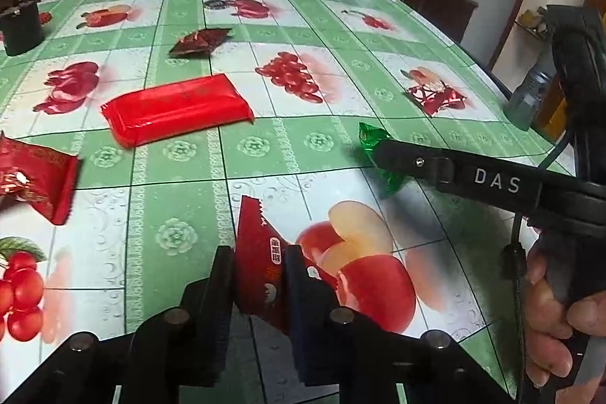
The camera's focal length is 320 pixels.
Out of the dark red snack packet and the long glossy red bar, closest to the camera is the dark red snack packet.
Measured along its longest side, the long glossy red bar is about 10.1 centimeters.
In the real scene, the dark red snack packet at (263, 273) and the long glossy red bar at (175, 106) are separated by 15.3 centimeters, point to point.
